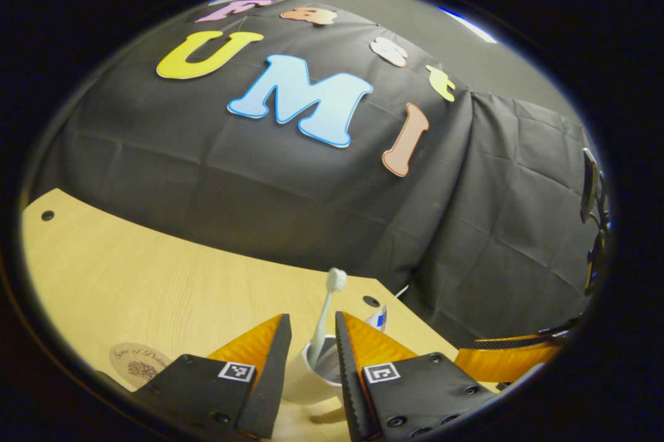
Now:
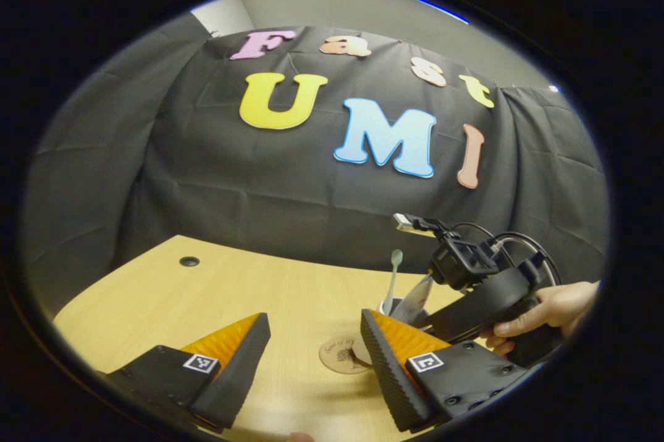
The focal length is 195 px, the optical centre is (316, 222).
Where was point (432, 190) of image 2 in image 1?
[344, 164]
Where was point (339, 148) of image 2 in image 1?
[237, 99]
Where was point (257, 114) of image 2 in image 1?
[171, 65]
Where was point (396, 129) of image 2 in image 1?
[317, 88]
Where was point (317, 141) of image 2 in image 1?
[217, 92]
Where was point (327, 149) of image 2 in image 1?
[223, 101]
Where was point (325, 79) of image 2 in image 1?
[260, 37]
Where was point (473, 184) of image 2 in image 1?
[401, 172]
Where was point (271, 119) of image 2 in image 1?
[180, 69]
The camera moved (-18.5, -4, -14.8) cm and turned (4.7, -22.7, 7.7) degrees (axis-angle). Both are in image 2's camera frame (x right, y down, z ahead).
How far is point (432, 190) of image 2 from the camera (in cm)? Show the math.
Match in image 1: (344, 164)
Lens distortion: too large to triangulate
Estimated depth ≈ 69.4 cm
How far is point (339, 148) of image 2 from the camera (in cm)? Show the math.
Match in image 1: (237, 99)
Lens distortion: too large to triangulate
Estimated depth ≈ 69.4 cm
